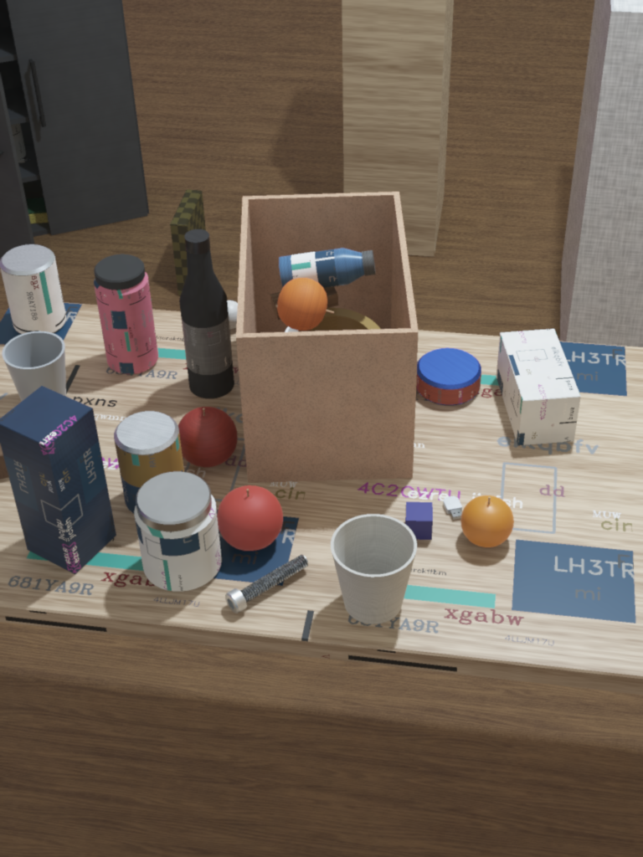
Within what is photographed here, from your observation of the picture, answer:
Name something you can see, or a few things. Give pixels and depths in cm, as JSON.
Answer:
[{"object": "bolt", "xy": [264, 583], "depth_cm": 136.5}]

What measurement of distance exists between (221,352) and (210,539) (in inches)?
12.76

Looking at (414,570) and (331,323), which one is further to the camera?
(331,323)

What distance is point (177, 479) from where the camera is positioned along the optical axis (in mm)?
1358

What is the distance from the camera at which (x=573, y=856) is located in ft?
6.285

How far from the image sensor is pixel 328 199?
1.590 m

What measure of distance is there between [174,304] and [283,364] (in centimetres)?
169.3

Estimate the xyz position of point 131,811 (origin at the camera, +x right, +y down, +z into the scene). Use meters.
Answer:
(-0.304, 0.611, 1.990)

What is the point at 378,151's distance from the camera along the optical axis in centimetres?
299.8

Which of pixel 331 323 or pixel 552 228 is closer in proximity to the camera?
pixel 331 323

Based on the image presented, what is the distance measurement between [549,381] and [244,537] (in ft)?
1.416

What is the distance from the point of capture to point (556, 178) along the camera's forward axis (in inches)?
136.02

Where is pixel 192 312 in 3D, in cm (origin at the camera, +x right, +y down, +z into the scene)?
(-16.0, -14.4, 154.5)

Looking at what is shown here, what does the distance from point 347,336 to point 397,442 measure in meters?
0.169

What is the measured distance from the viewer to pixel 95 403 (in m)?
1.630

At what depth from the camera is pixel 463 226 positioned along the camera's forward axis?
3279 mm

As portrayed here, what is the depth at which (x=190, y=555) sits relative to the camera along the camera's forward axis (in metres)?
1.341

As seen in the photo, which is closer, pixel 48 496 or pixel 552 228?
pixel 48 496
